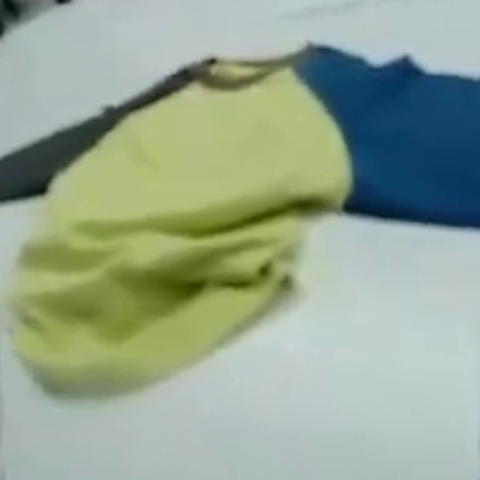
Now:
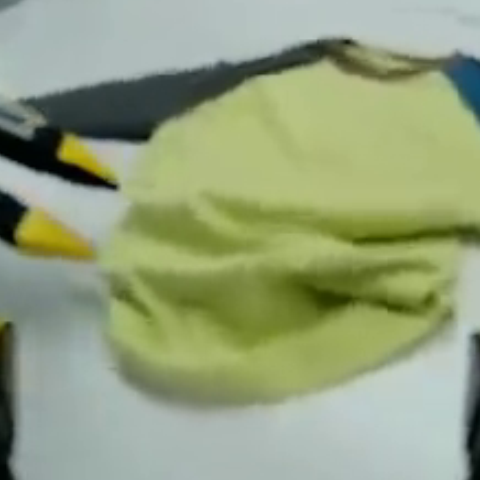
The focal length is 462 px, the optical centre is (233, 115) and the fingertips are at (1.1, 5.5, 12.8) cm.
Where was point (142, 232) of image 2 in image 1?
[32, 267]
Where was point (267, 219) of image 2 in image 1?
[123, 233]
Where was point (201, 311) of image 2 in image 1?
[84, 320]
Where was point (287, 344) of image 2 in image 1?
[151, 333]
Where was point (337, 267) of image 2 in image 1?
[183, 259]
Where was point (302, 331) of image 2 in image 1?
[162, 320]
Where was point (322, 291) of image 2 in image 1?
[179, 283]
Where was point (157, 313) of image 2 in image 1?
[49, 329]
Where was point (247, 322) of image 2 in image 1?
[117, 321]
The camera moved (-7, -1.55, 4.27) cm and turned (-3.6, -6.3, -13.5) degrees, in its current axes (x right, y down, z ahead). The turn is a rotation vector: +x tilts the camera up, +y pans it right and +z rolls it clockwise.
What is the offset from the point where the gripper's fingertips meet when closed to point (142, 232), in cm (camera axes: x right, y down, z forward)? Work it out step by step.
In image 1: (32, 267)
Lens distortion: too large to triangulate
Estimated depth ≈ 25.3 cm
Right of the camera ≈ -5.2 cm
Down from the camera ≈ 6.7 cm
From the fingertips = (right, down, depth) - fingertips = (-5.2, 6.7, 25.3) - (1.1, 5.5, 12.8) = (-6.3, 1.2, 12.5) cm
Between the fingers? no
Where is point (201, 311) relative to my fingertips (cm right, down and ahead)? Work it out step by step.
In image 1: (84, 320)
Lens distortion: too large to triangulate
Estimated depth ≈ 21.2 cm
Right of the camera ≈ -1.6 cm
Down from the camera ≈ 9.7 cm
From the fingertips = (right, down, depth) - fingertips = (-1.6, 9.7, 21.2) - (1.1, 5.5, 12.8) = (-2.7, 4.2, 8.4) cm
Between the fingers? no
